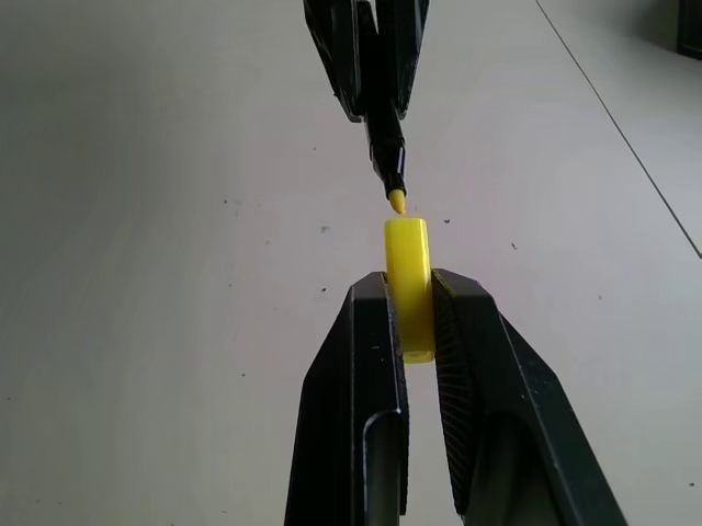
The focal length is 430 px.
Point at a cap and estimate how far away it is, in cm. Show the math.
Pixel: (409, 281)
Edges: (406, 217), (413, 362)
Apparent size = √((413 − 406)² + (362 − 217)²) = 145 px
Physical size ≈ 3.3 cm
Distance from the camera = focal length × physical size / apparent size = 430 × 3.3 / 145 = 9.8 cm
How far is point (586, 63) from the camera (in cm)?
33.4
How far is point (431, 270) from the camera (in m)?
0.10
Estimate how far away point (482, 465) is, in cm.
6.2
